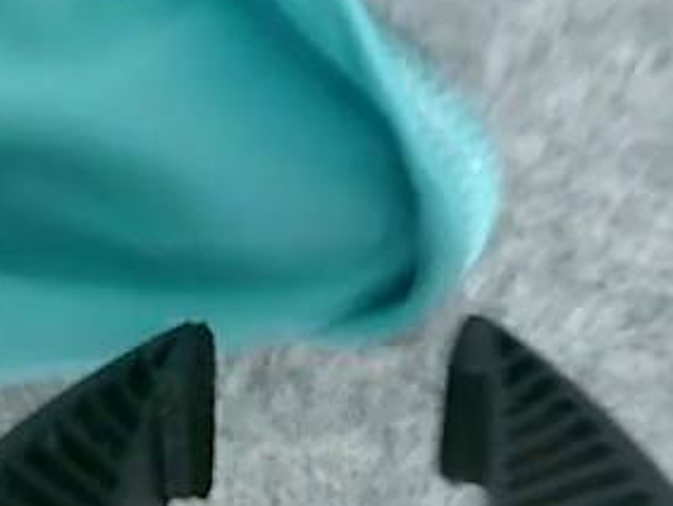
- Quick one: depth of the spot at pixel (x=368, y=268)?
- 14.7cm
- Camera-to-spot at pixel (x=476, y=125) range?
- 14.3cm
- Would the spot at pixel (x=196, y=392) be farther from the viewpoint than the spot at pixel (x=359, y=292)? Answer yes or no.
- No
- Give me the range from the camera to the spot at pixel (x=244, y=139).
- 13.7cm
- Work out how far the spot at pixel (x=564, y=342) is from the camera's viewpoint.
- 14.7cm
- What's the z-distance of the spot at pixel (x=669, y=75) from the camera?
- 14.1cm
